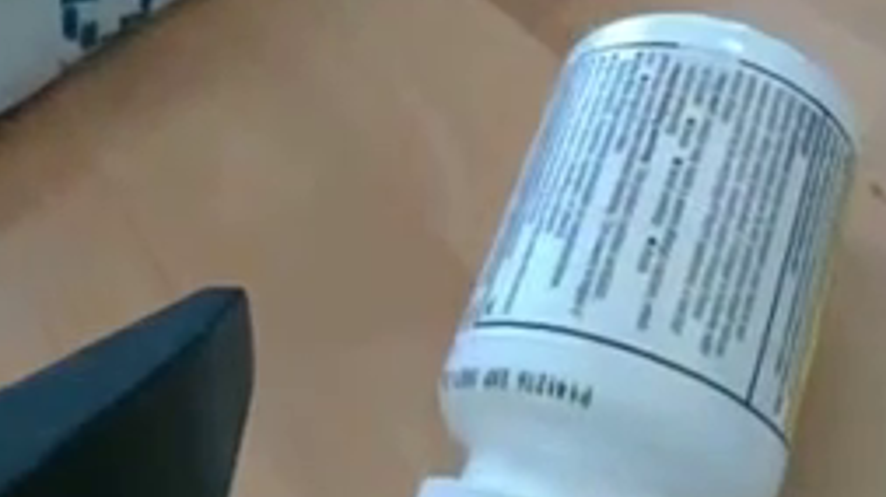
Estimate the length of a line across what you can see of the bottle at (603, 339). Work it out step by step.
Real size ≈ 4.7 cm
Edges: (475, 291), (796, 412)
Apparent size = √((796 - 475)² + (412 - 291)²) = 343 px
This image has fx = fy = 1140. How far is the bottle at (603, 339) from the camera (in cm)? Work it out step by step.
Depth = focal length · real size / apparent size = 1140 · 4.7 / 343 = 15.6 cm
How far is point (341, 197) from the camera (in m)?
0.242
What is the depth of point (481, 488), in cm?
14.4
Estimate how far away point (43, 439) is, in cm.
7.3
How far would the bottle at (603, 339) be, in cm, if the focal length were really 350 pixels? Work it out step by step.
Depth = focal length · real size / apparent size = 350 · 4.7 / 343 = 4.8 cm
